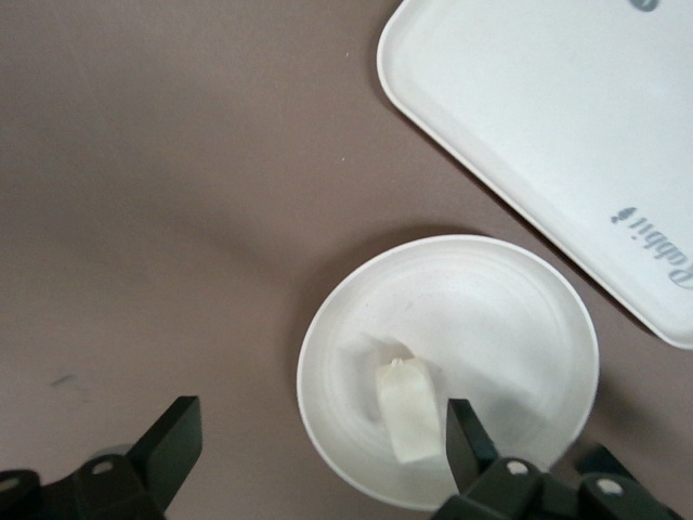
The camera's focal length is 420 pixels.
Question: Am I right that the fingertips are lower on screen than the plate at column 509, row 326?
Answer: yes

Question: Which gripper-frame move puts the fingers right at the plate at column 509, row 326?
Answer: right: 4.8 inches, up: 0.3 inches, forward: 5.0 inches

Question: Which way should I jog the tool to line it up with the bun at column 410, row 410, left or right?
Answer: right

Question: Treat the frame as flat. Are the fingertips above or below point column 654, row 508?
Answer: above

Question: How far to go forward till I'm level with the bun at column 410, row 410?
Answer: 4.0 inches

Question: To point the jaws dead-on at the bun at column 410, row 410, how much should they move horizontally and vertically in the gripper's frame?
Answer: right: 1.9 inches, down: 1.6 inches

